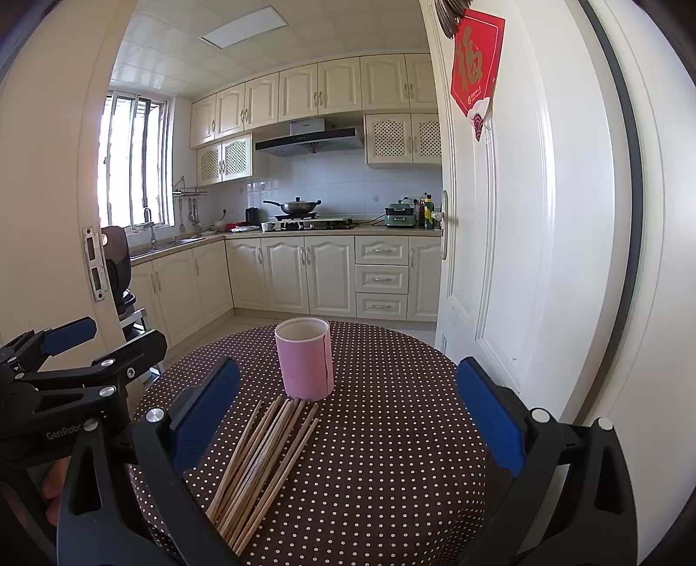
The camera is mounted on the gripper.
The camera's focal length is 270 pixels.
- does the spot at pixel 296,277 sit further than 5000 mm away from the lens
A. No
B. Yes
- A.
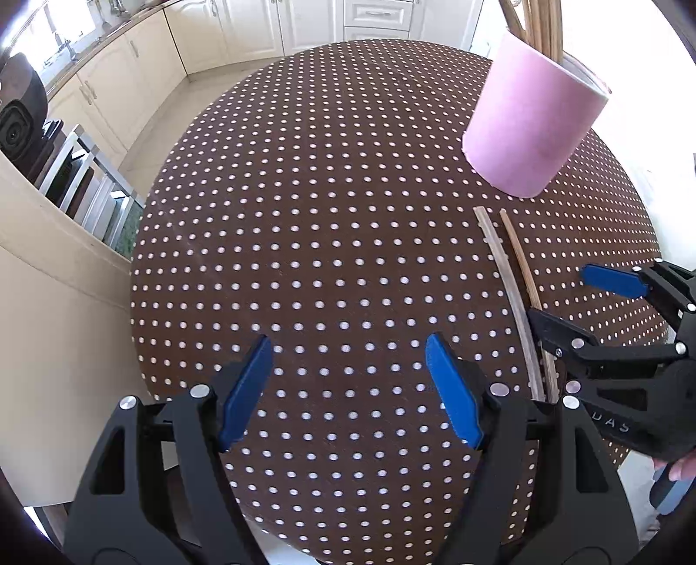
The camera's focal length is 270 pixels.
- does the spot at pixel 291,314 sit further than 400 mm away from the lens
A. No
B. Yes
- A.
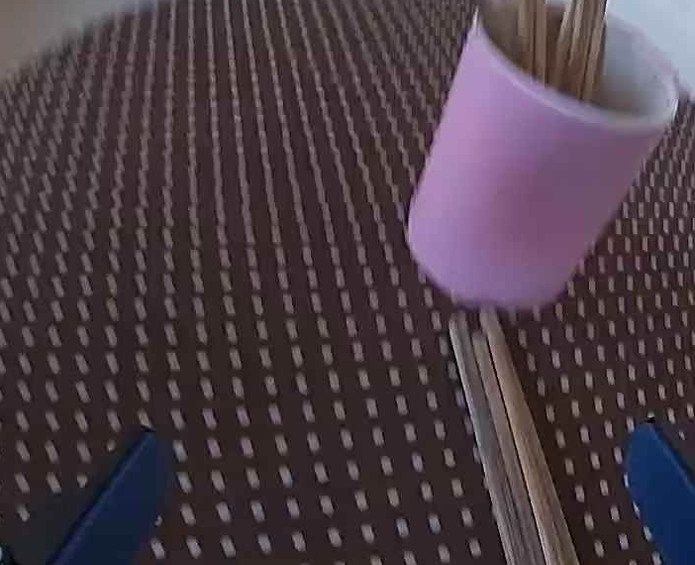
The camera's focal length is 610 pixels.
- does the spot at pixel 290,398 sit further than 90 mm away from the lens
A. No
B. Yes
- B.
